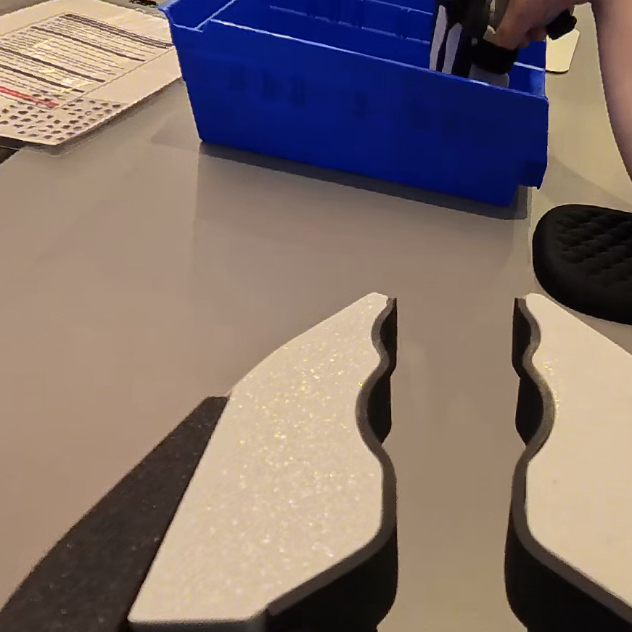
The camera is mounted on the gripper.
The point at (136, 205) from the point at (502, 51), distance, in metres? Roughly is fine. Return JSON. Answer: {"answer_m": 0.31}
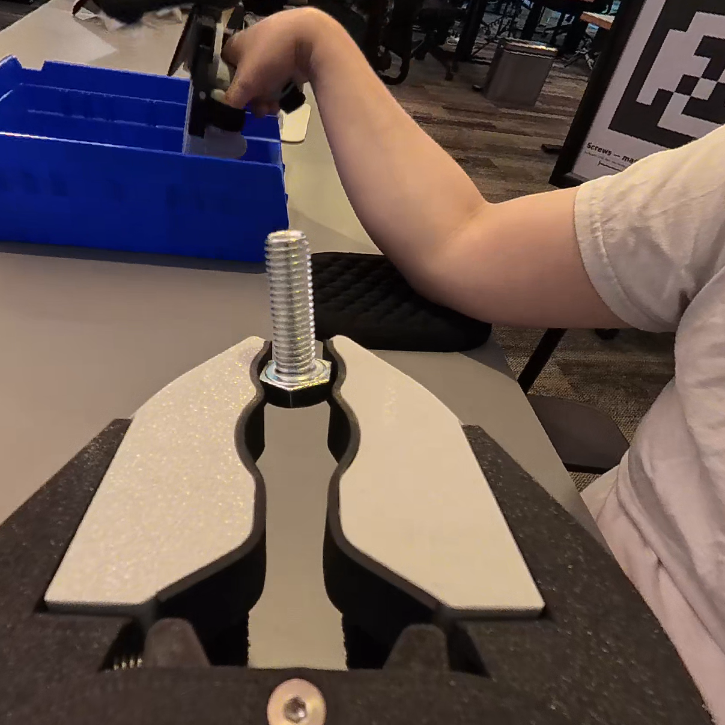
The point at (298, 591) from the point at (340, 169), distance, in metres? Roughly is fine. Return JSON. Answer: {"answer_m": 0.35}
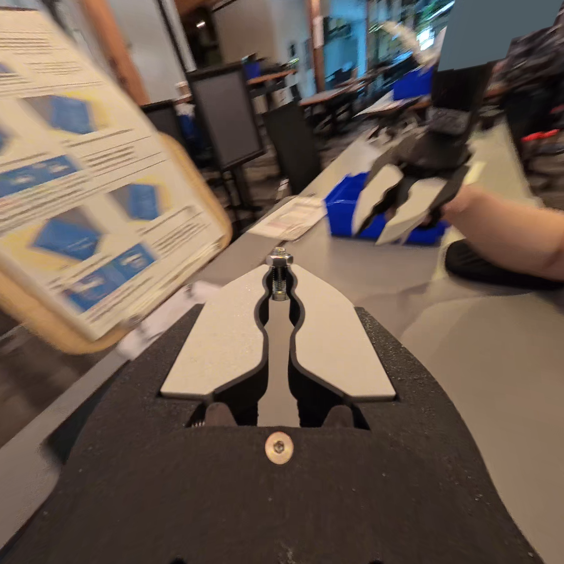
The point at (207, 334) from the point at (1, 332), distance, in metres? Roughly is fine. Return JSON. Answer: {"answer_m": 3.02}
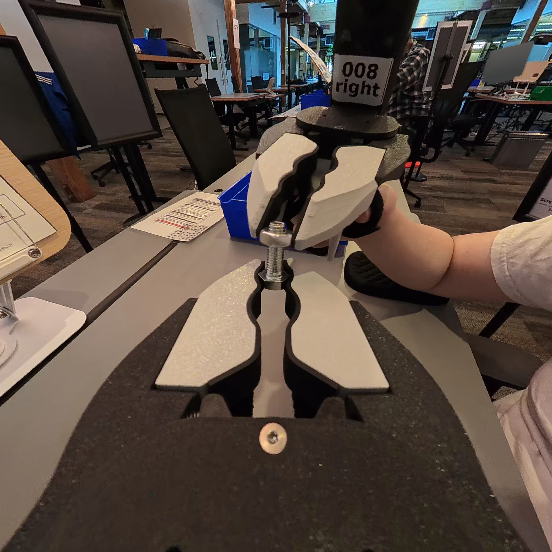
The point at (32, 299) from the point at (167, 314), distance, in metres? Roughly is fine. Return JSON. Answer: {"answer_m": 0.26}
